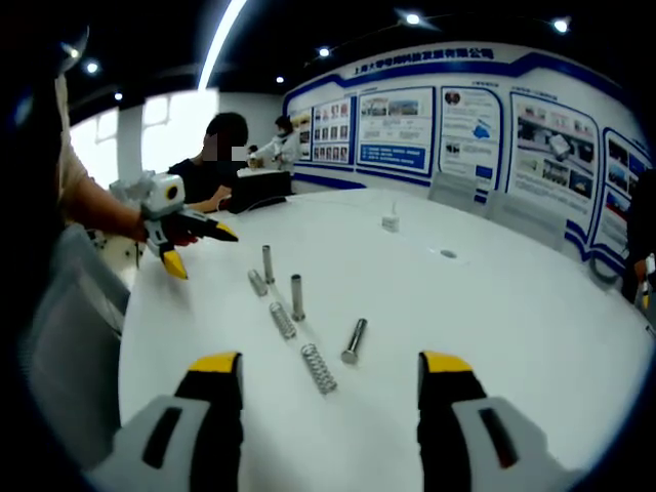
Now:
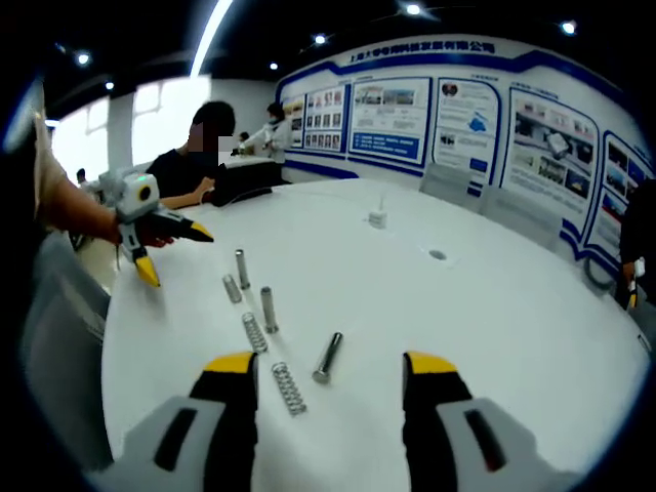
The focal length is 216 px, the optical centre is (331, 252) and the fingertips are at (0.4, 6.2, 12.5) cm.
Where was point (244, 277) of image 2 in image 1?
[269, 272]
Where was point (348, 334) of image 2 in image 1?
[371, 321]
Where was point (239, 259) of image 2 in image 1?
[265, 255]
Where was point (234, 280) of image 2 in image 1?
[259, 275]
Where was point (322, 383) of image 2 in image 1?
[350, 364]
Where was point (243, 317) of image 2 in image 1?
[270, 306]
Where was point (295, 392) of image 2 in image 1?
[326, 370]
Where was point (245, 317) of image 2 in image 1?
[272, 306]
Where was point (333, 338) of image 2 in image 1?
[358, 323]
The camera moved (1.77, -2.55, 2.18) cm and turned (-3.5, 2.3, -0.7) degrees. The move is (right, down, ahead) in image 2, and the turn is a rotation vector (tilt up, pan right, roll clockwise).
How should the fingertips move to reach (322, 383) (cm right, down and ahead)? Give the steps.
In image 1: (350, 364)
Lens distortion: too large to triangulate
Depth ≈ 17.5 cm
Right of the camera ≈ -0.9 cm
Down from the camera ≈ 12.2 cm
Offset = (right, down, depth) - fingertips = (-0.9, 12.2, 17.5) - (0.4, 6.2, 12.5) = (-1.3, 6.0, 5.0) cm
If I closed now, would that point be between the fingertips? no
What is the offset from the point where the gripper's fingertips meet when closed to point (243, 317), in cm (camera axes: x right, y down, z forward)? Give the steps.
In image 1: (270, 306)
Lens distortion: too large to triangulate
Depth ≈ 22.9 cm
Right of the camera ≈ -10.3 cm
Down from the camera ≈ 7.5 cm
Offset = (right, down, depth) - fingertips = (-10.3, 7.5, 22.9) - (0.4, 6.2, 12.5) = (-10.7, 1.3, 10.4) cm
If I closed now, would that point be between the fingertips? no
